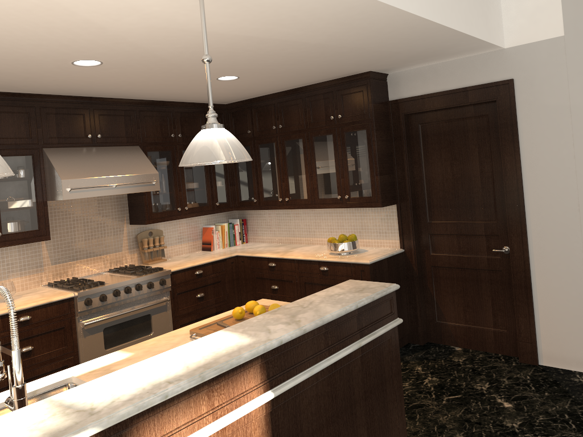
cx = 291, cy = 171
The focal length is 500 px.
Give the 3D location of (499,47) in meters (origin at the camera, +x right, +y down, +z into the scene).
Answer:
(1.68, -1.00, 4.06)

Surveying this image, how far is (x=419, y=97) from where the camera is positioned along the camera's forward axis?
4602mm

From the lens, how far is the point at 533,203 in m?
4.04

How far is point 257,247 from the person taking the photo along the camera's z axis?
18.7 feet

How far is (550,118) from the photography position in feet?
12.9

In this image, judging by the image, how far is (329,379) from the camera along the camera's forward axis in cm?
224

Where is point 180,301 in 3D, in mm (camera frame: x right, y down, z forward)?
(-1080, 1271, 4900)

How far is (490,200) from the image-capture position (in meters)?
4.35

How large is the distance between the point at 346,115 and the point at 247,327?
300 centimetres

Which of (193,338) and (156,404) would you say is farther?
(193,338)

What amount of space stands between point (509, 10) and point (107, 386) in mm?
3938

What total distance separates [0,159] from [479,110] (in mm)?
3835

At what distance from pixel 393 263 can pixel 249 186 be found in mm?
1901

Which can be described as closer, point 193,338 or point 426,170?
point 193,338

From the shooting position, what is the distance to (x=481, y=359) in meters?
4.28

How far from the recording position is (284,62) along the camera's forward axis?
392 cm

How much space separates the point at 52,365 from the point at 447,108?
12.9 feet

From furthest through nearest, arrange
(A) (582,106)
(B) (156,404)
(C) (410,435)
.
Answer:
(A) (582,106)
(C) (410,435)
(B) (156,404)

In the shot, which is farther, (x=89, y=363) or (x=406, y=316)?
(x=406, y=316)

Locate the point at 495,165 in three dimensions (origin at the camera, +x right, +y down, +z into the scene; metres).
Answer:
(1.74, -0.04, 4.29)

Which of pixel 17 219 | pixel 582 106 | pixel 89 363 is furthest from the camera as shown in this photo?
pixel 17 219

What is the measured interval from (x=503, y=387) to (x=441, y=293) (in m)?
1.08

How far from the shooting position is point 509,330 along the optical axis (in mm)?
4294
